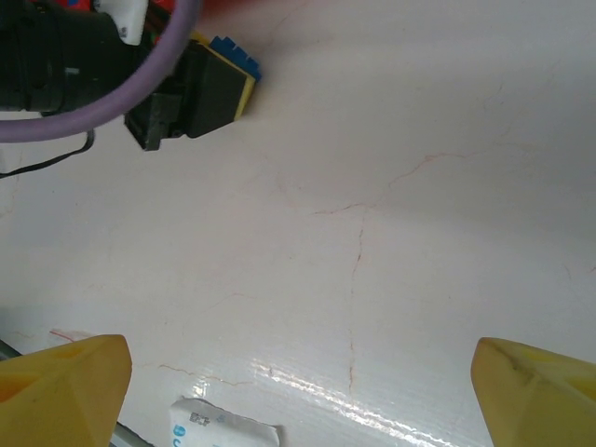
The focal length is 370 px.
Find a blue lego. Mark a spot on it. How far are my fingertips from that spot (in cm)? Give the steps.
Where the fingertips would meet: at (301, 354), depth ≈ 9.4 cm
Blue lego: at (226, 47), depth ≈ 27.6 cm
Forward = object depth - fingertip depth = 27.6 - 9.4 = 18.2 cm
Right of the fingertips ≈ -5.4 cm
Down from the fingertips ≈ -16.7 cm
Total distance = √(forward² + right² + down²) = √(18.2² + (-5.4)² + (-16.7)²) = 25.3 cm
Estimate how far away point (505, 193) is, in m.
0.206
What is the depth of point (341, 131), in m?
0.258
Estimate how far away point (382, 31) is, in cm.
25.2
